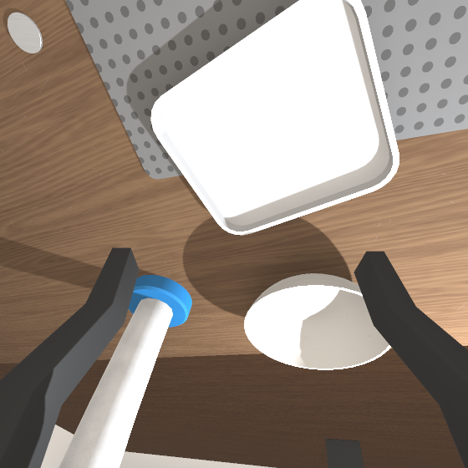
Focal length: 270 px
### How far must the jaws travel forward to reach the level of the tray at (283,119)?
Options: 132 mm | 67 mm | 34 mm
132 mm

### How far must the end effector move forward until its tips are level with the bowl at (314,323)?
Options: 117 mm | 83 mm | 164 mm
83 mm

### What is the forward (approach-axis) distance from the jaw tips to the coin?
Options: 17 mm | 80 mm | 36 mm | 175 mm
175 mm

### fingertips—the point at (323,215) distance?
Options: 163 mm | 246 mm
163 mm

### how far is the bowl off the gripper centerline, left or right?
Options: left by 100 mm | right by 100 mm
right by 100 mm

### The tray, left of the hand or right of it?
Options: right | left
right

### Am I, at my fingertips, closer than 210 mm to the point at (290,99)?
Options: Yes | No
Yes

### Give the straight-line distance between the point at (254,309) and the tool tip.
Options: 207 mm | 126 mm
207 mm

